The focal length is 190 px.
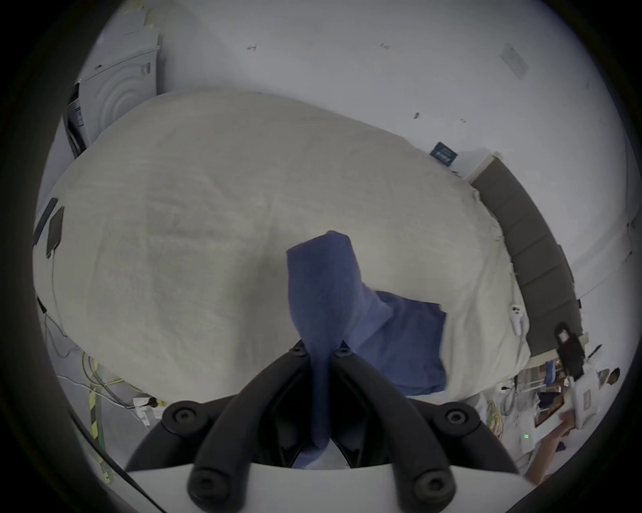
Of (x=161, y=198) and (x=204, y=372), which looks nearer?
(x=204, y=372)

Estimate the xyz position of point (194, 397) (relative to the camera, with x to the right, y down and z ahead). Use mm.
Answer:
(-169, 186, 167)

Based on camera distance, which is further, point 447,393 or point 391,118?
point 391,118

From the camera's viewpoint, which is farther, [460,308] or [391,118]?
[391,118]

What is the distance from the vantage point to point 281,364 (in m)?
0.082

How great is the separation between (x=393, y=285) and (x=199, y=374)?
364 millimetres

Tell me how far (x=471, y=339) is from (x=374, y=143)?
0.779 m

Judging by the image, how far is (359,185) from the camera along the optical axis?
471 mm

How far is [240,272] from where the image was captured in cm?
27.3

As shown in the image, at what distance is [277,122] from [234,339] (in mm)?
648

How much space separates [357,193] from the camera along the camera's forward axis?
1.478 ft

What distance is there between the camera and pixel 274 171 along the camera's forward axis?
1.301ft

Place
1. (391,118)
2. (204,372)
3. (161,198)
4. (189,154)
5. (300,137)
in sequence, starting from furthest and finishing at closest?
(391,118)
(300,137)
(189,154)
(161,198)
(204,372)

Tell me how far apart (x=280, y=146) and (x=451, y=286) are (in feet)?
1.939

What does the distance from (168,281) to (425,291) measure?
48.9 centimetres

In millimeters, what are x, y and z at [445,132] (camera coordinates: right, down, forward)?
(746, -753, 817)

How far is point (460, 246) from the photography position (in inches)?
20.35

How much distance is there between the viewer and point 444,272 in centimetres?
43.2

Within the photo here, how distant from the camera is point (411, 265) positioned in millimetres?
401

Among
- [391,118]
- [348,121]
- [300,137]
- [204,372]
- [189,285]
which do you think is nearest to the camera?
[204,372]

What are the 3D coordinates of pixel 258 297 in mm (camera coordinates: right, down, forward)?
(-93, 59, 265)

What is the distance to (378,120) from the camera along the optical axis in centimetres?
86.0

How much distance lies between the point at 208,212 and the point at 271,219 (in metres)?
0.119
